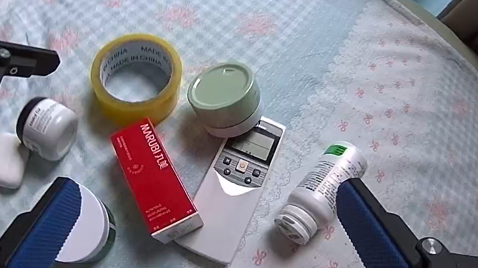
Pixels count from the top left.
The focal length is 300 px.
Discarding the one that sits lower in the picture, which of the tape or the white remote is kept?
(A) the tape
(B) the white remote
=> (A) the tape
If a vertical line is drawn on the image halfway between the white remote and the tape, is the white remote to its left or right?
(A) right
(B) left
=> (A) right
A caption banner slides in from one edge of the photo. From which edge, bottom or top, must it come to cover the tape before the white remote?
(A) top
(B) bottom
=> (A) top
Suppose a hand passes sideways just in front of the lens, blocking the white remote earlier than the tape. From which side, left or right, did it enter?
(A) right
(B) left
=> (A) right
